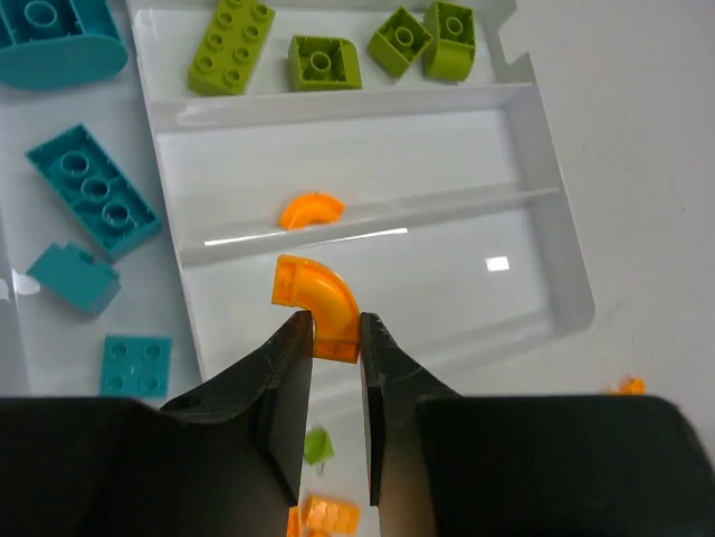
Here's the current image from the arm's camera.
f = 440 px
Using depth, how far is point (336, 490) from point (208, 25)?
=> Around 30.0 cm, point to point.
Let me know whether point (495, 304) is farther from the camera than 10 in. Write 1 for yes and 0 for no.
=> 1
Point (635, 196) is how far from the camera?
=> Point (635, 196) sits about 38.3 cm away.
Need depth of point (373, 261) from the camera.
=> I'd say 29.0 cm.
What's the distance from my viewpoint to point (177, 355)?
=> Somewhere near 24.6 cm.
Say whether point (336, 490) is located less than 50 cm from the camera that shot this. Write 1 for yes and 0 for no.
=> 1
